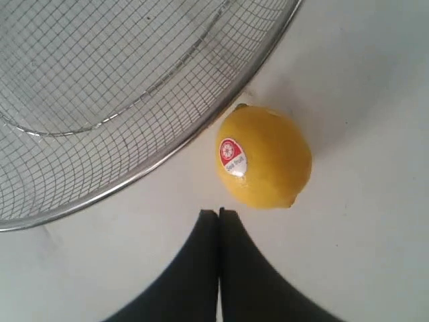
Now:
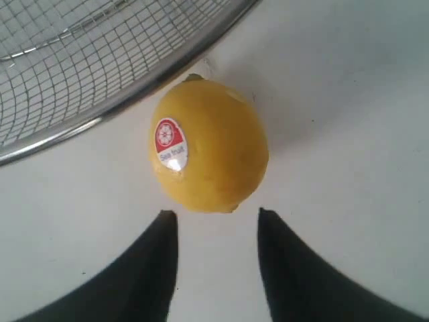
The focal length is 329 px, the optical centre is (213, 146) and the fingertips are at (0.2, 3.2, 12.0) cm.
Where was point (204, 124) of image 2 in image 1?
[255, 137]
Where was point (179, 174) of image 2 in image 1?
[242, 178]
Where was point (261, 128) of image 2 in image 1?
[300, 134]
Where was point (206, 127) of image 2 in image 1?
[257, 139]
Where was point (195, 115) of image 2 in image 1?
[247, 131]
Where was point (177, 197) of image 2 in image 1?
[244, 198]
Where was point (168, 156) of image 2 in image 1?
[232, 166]
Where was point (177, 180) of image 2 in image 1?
[241, 183]
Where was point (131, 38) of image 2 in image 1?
[191, 88]
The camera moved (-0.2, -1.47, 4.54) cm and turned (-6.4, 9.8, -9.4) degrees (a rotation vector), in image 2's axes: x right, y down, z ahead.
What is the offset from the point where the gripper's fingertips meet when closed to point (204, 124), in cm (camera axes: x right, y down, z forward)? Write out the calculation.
In image 1: (255, 137)
Lens distortion: small
Without the rotation = (255, 137) rotated by (6.4, -9.8, 9.4) degrees = (203, 103)
Shift in y = 103 - 124 = -21 px
Pixels from centre = 103 - 146 = -43 px
Depth = (focal length * move down - pixels from centre * move ahead) / shift = (329 * (-1.47) - (-43) * 4.54) / (-21) = (-483.63 - (-195.22)) / (-21) = -288.41 / (-21) = 13.7 cm
Right of the camera = (x - centre x) * depth / focal length = (204 - 213) * 13.7 / 329 = -0.4 cm
Down from the camera = (y - centre y) * depth / focal length = (124 - 146) * 13.7 / 329 = -0.9 cm
From the fingertips = (right, down, depth) - fingertips = (-0.4, -0.9, 13.7) - (0.2, 3.2, 12.0) = (-0.6, -4.1, 1.7) cm
Between the fingers? no
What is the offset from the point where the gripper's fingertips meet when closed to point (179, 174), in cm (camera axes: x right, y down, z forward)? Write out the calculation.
In image 1: (242, 178)
Lens distortion: small
Without the rotation = (242, 178) rotated by (6.4, -9.8, 9.4) degrees = (183, 141)
Shift in y = 141 - 174 = -33 px
Pixels from centre = 141 - 146 = -5 px
Depth = (focal length * move down - pixels from centre * move ahead) / shift = (329 * (-1.47) - (-5) * 4.54) / (-33) = (-483.63 - (-22.7)) / (-33) = -460.93 / (-33) = 14.0 cm
Right of the camera = (x - centre x) * depth / focal length = (179 - 213) * 14.0 / 329 = -1.4 cm
Down from the camera = (y - centre y) * depth / focal length = (174 - 146) * 14.0 / 329 = 1.2 cm
From the fingertips = (right, down, depth) - fingertips = (-1.4, 1.2, 14.0) - (0.2, 3.2, 12.0) = (-1.6, -2.0, 2.0) cm
Between the fingers? no
